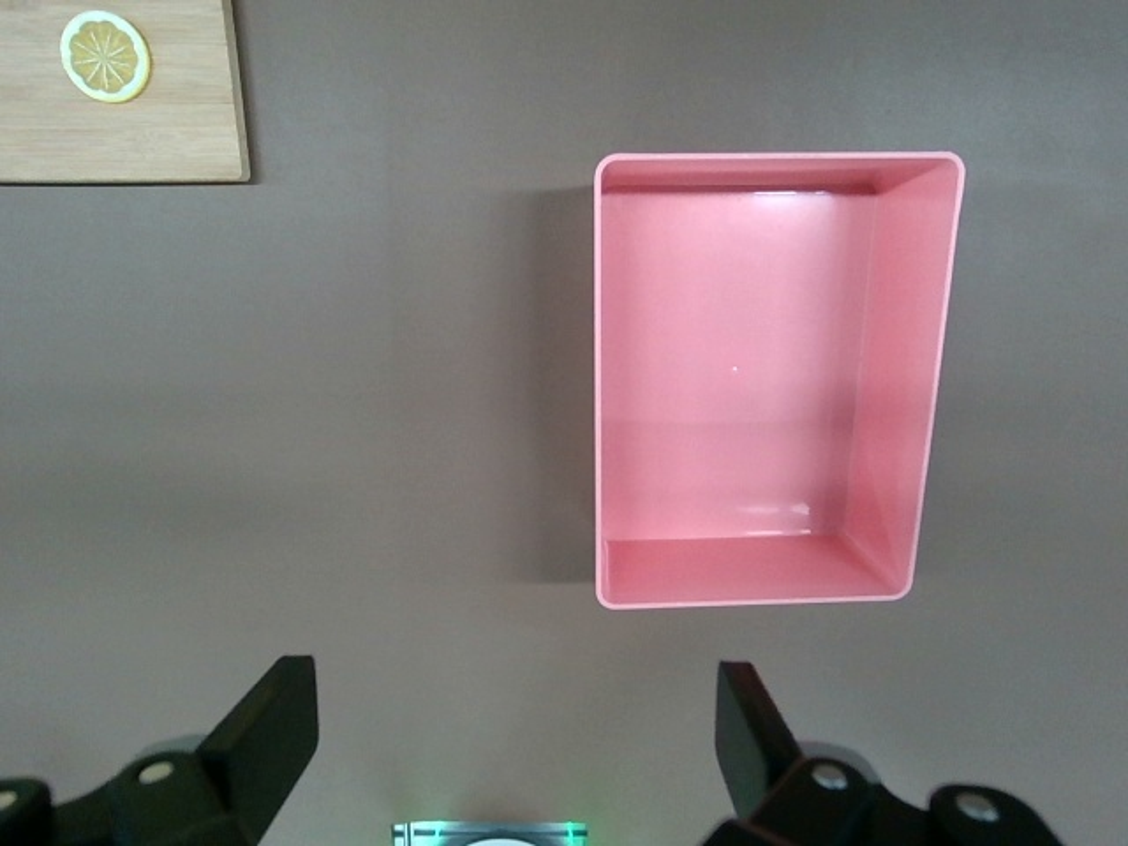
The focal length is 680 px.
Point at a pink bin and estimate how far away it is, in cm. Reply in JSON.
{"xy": [772, 286], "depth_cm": 55.2}
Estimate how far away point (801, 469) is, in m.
0.593
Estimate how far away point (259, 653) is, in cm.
62.0
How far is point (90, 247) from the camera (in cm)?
52.7
